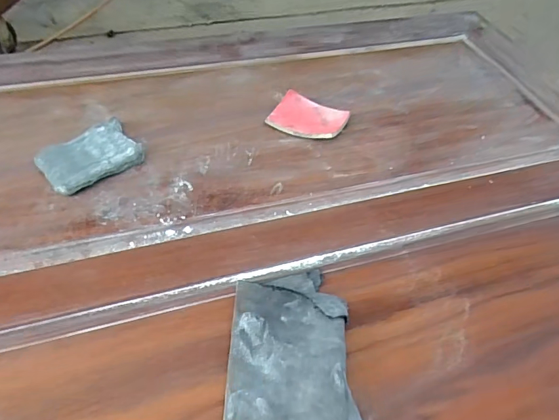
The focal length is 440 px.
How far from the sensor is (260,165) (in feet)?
1.782

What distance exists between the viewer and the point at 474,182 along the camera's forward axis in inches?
21.68

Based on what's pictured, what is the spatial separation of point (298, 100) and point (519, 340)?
1.308 ft

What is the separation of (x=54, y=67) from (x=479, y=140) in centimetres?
62.4

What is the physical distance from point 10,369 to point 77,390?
0.201ft

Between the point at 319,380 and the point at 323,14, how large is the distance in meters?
1.456

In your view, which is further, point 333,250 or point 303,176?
point 303,176

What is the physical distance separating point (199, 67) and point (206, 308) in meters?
0.396

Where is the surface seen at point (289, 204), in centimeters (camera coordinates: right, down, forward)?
(1.2, -0.6, 50.9)

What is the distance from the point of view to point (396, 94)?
658 mm

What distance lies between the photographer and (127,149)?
52.1 cm

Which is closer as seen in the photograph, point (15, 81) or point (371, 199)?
point (371, 199)

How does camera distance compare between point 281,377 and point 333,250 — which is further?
point 333,250

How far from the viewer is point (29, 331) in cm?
39.0

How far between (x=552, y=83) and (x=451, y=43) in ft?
0.588

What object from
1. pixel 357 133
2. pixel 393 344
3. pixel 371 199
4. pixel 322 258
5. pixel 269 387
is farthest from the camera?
pixel 357 133

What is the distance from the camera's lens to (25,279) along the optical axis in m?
0.424

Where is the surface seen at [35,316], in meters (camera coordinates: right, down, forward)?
(-0.225, 0.098, 0.403)

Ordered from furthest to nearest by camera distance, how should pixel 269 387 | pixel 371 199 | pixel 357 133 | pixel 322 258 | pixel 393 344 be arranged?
1. pixel 357 133
2. pixel 371 199
3. pixel 322 258
4. pixel 393 344
5. pixel 269 387

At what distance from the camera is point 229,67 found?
2.190ft

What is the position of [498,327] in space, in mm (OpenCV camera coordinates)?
(210, 113, 418)

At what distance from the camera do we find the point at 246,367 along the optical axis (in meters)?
0.366

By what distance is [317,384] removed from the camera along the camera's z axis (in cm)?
35.3
